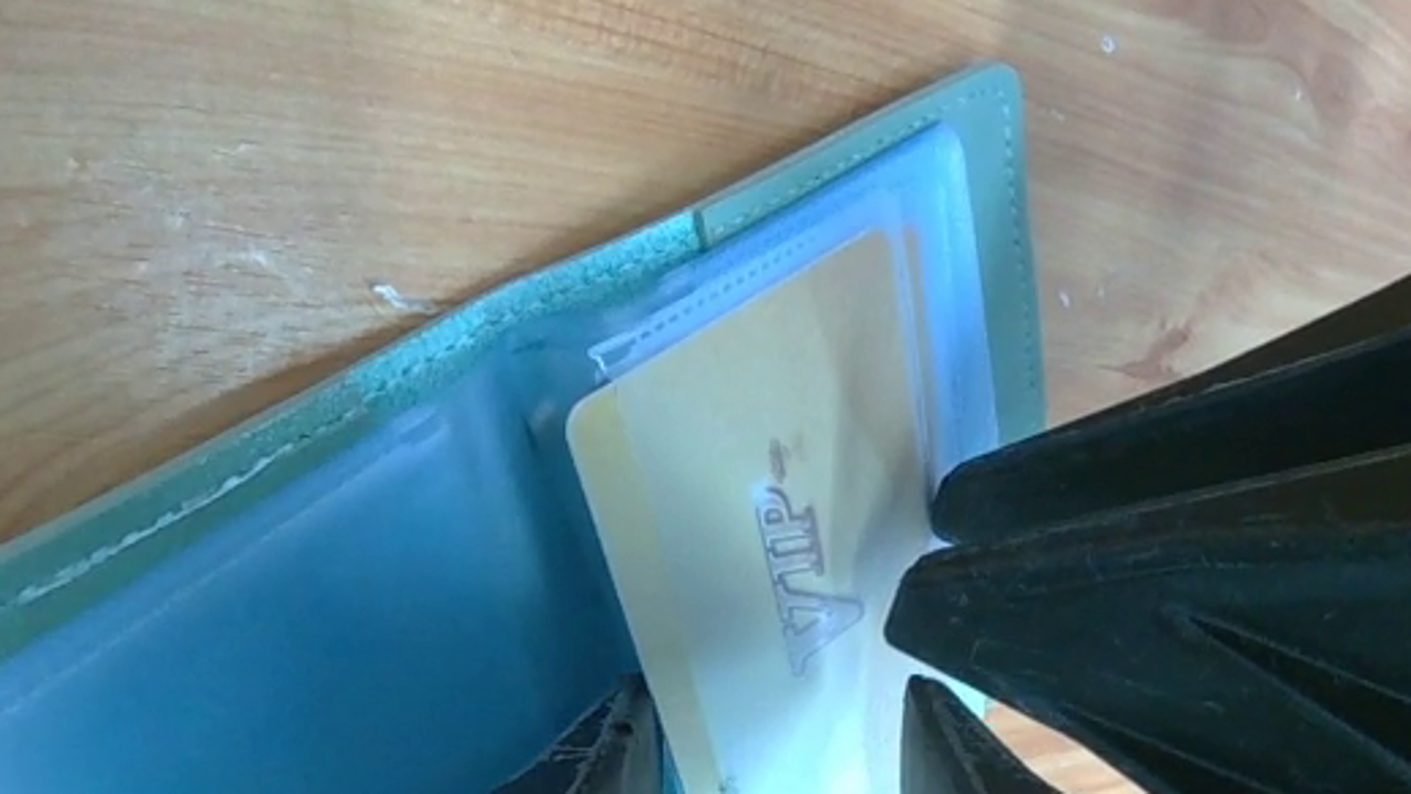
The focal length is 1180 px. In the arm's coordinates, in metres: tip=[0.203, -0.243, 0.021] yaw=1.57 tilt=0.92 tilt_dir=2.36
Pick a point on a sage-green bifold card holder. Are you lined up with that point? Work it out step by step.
Sage-green bifold card holder: pixel (194, 700)
Spot straight below the gripper: (759, 691)
Offset right in the image ≈ -0.065 m
Offset up in the image ≈ 0.014 m
Image right, in the arm's axes = (cos(yaw), sin(yaw)) = (cos(1.57), sin(1.57)) = (0.001, 1.000)
Image up, in the arm's axes = (-sin(yaw), cos(yaw)) = (-1.000, 0.001)
Move = offset right × image right + offset up × image up = -0.065 × (0.001, 1.000) + 0.014 × (-1.000, 0.001) = (-0.014, -0.065) m
Target = tip + move = (0.203, -0.243) + (-0.014, -0.065) = (0.189, -0.308) m
Distance to move = √((-0.014)² + (-0.065)²) = 0.066 m
Lined up (within 0.02 m)? 0.066 ≥ 0.02, so no
